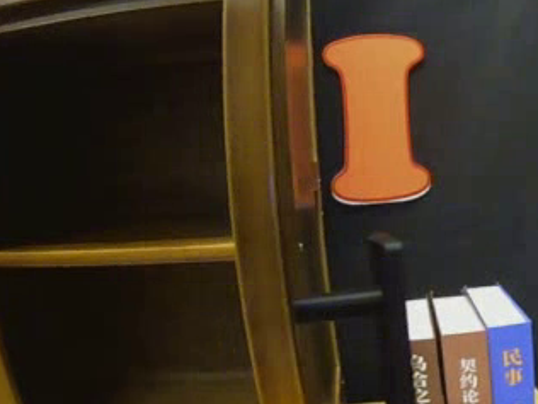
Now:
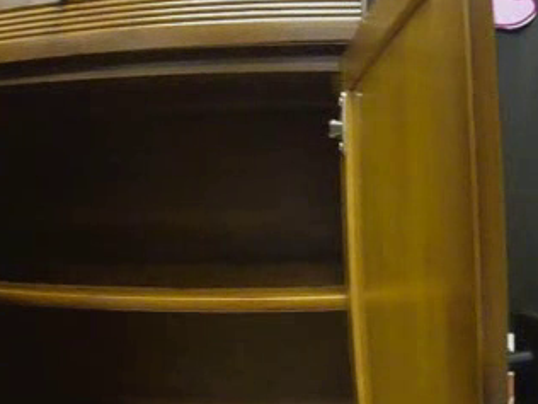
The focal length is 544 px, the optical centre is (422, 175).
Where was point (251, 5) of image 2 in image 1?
out of view
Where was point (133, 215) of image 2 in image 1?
[95, 180]
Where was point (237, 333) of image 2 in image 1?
[206, 298]
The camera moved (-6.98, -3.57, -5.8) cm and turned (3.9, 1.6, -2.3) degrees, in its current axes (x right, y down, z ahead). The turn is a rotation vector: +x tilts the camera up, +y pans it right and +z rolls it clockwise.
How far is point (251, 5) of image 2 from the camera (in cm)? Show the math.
In image 1: out of view, so can't triangulate
Estimated depth: about 45.0 cm
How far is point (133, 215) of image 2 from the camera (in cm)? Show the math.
In image 1: (95, 180)
Lens distortion: too large to triangulate
Estimated depth: about 79.2 cm
